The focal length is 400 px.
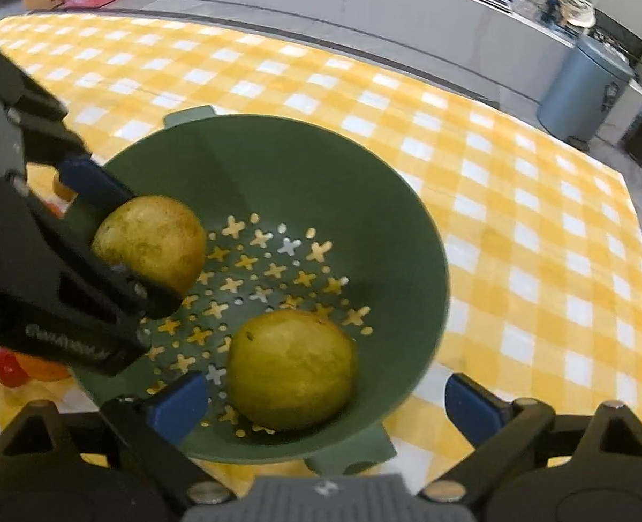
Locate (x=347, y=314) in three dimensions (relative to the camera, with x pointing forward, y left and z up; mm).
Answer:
(264, -17, -35)

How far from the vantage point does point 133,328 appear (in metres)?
0.122

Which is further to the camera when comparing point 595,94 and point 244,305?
point 595,94

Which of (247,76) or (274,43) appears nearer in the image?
(247,76)

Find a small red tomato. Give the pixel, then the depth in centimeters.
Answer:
[7,367], 18.2 centimeters

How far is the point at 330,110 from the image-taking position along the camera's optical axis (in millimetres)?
394

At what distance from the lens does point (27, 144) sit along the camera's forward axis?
0.126 metres

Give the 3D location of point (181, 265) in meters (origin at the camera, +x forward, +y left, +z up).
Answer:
(0.186, 0.068, -0.001)

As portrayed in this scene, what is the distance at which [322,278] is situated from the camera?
0.913 feet

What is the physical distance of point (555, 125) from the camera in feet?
4.168

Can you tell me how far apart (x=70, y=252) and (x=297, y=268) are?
18.0 cm

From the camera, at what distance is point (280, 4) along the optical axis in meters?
1.443

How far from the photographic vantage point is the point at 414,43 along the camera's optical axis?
4.684 feet

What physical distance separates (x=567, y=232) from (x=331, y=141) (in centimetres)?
27.3

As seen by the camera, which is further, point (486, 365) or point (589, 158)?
point (589, 158)

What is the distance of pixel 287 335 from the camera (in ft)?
0.615

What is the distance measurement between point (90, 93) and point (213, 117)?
0.255m

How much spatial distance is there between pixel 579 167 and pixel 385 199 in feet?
1.213
